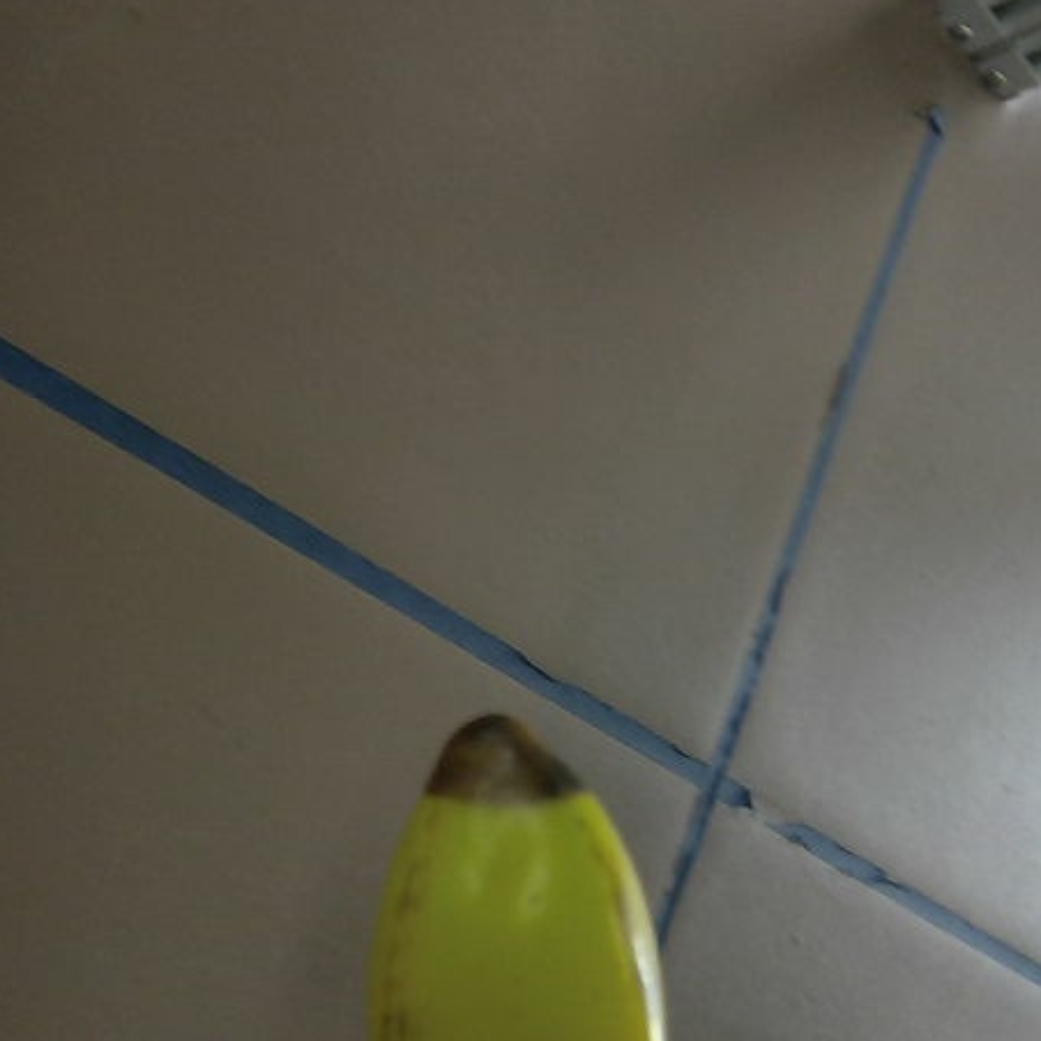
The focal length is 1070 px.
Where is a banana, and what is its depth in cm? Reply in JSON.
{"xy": [517, 977], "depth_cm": 15.5}
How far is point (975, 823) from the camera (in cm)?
44.1
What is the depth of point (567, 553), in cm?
35.5
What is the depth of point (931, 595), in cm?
43.0
